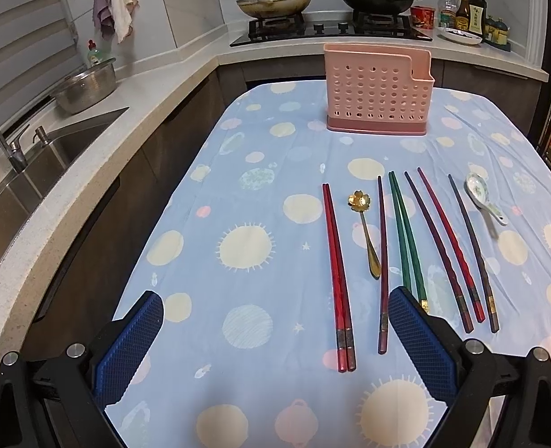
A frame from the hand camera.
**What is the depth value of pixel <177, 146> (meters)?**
0.654 m

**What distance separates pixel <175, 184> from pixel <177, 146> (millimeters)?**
99 mm

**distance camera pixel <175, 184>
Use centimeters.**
65.7 cm

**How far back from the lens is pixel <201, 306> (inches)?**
10.6 in

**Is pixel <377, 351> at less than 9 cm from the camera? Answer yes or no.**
no

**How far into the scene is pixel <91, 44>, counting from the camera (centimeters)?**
71.5 cm

